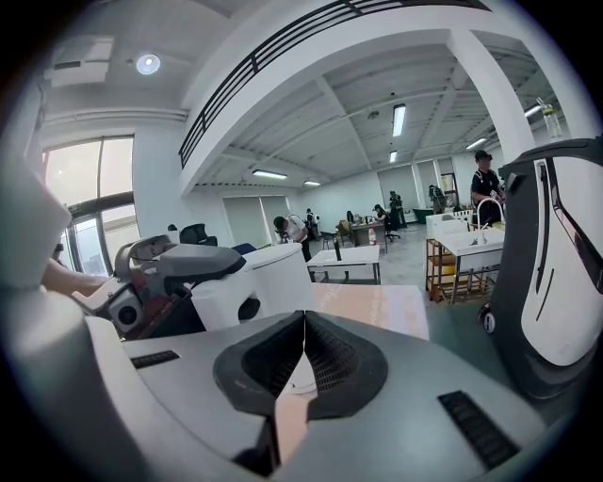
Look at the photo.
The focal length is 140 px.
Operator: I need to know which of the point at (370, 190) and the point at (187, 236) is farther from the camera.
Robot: point at (370, 190)
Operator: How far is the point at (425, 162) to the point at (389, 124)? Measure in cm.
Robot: 315
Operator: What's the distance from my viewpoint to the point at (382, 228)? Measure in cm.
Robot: 326
